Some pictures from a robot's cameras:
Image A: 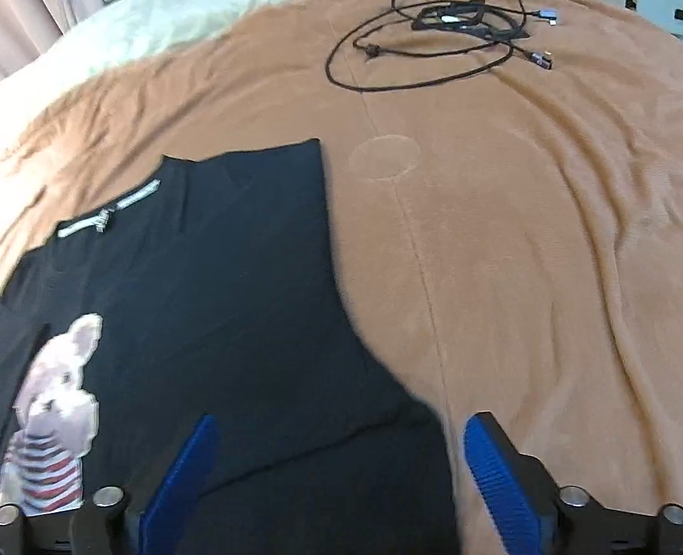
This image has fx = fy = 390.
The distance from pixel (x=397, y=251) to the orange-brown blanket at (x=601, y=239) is 153 mm.
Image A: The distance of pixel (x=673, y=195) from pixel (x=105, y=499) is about 391 mm.
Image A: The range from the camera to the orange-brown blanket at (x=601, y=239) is 251 mm.
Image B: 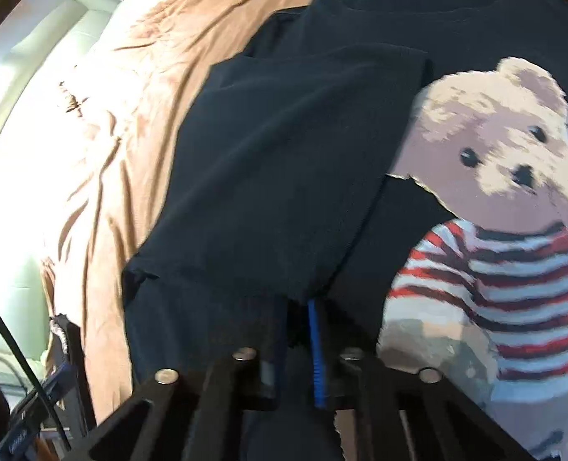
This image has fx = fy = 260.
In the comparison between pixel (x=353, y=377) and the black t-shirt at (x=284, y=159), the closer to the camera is pixel (x=353, y=377).
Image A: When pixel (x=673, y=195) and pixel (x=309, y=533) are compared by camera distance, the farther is pixel (x=673, y=195).
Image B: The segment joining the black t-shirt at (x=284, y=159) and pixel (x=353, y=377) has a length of 126 mm.
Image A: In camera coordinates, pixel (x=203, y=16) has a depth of 585 mm.
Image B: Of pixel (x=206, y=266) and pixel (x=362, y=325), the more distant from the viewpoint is pixel (x=206, y=266).
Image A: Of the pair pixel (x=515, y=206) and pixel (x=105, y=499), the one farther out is pixel (x=515, y=206).
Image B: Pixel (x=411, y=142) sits 125 mm from the camera.
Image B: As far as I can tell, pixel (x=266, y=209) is 156 mm from the camera.
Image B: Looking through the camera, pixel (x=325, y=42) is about 180 mm away.
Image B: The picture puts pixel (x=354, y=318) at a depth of 119 mm.
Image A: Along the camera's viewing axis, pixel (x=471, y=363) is 235 mm out.
